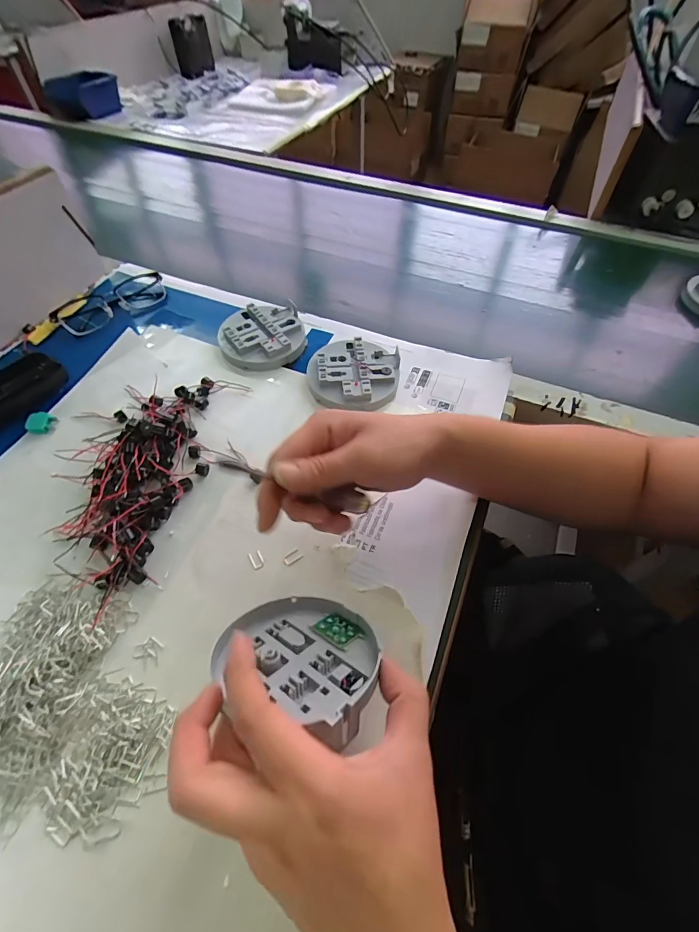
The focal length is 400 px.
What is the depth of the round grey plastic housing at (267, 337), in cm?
48.2
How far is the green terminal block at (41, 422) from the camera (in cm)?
40.8
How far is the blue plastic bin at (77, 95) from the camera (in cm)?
93.1
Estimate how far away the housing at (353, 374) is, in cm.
44.9
